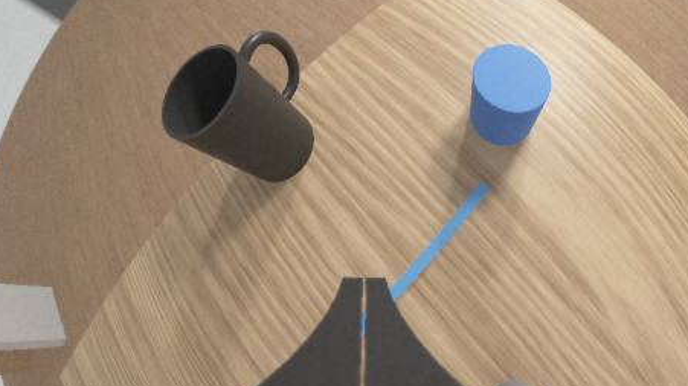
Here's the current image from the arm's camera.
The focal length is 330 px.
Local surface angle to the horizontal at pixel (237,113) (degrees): 90
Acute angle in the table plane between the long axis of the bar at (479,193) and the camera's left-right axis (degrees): 47
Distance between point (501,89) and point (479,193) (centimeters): 7.9
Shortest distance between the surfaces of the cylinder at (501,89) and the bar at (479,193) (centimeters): 3.3
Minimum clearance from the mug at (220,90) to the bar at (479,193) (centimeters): 12.3
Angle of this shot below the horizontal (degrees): 68
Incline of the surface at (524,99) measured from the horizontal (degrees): 0
